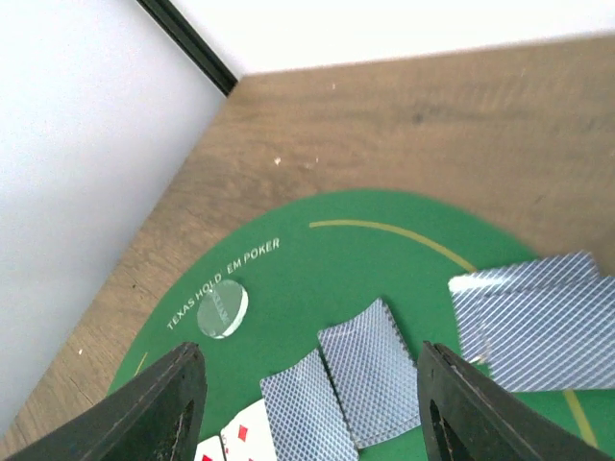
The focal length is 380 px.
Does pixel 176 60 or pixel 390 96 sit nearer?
pixel 390 96

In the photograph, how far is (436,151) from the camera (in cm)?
34.9

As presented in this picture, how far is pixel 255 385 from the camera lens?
0.326 metres

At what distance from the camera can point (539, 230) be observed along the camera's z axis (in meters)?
0.265

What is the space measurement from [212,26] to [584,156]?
538mm

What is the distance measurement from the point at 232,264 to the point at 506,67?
342mm

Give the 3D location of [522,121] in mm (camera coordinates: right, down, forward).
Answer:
(184, -93, 316)

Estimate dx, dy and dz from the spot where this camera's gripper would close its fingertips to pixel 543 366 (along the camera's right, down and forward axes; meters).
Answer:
(0.138, 0.045, 0.122)

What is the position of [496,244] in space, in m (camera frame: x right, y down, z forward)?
(0.141, 0.010, 0.275)

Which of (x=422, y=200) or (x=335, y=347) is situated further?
(x=422, y=200)

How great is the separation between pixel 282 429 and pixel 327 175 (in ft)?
0.827

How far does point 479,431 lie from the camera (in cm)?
6.3

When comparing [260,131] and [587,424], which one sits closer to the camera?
[587,424]

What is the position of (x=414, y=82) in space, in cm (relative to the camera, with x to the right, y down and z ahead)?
(12.0, -16.4, 41.2)

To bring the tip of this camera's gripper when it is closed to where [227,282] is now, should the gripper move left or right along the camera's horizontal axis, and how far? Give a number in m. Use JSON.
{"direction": "left", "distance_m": 0.085}

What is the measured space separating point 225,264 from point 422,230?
0.733 ft

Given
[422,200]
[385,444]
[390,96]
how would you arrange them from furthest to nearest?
[390,96]
[422,200]
[385,444]

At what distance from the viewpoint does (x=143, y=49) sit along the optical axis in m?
0.592

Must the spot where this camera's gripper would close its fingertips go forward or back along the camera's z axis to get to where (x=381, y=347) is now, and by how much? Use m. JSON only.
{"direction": "forward", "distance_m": 0.181}

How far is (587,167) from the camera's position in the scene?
0.881 feet

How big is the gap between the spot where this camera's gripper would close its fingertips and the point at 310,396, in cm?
21.8

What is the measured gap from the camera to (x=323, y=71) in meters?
0.523

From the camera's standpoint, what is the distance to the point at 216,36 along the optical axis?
1.976 ft

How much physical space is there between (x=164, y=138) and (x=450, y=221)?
0.522 meters

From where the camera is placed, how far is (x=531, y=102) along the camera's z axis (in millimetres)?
320

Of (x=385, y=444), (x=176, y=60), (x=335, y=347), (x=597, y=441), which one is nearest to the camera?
(x=597, y=441)

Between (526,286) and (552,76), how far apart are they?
202 millimetres
